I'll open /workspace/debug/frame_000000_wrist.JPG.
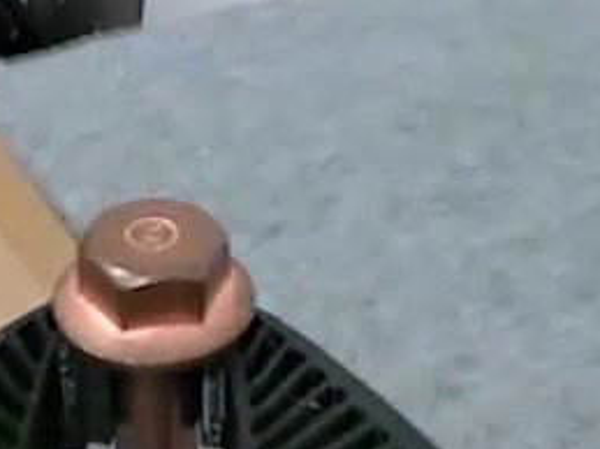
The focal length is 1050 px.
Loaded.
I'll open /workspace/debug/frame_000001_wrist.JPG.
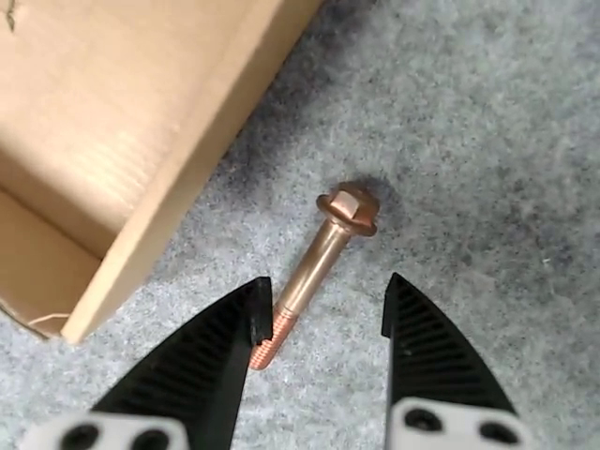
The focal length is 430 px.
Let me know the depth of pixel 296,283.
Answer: 15.2 centimeters, roughly.
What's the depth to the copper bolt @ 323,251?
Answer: 14.7 centimeters.
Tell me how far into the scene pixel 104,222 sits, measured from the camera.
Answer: Its depth is about 16.5 centimeters.
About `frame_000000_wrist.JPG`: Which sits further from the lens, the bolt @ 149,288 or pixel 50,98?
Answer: Pixel 50,98.
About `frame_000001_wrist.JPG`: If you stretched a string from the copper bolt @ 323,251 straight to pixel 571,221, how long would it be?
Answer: approx 7.8 centimeters
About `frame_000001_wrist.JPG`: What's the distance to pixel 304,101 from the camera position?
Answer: Roughly 13.9 centimeters from the viewpoint.
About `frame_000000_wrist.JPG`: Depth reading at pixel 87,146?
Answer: The depth is 54.3 centimeters.
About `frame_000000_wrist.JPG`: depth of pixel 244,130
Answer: Its depth is about 55.5 centimeters.
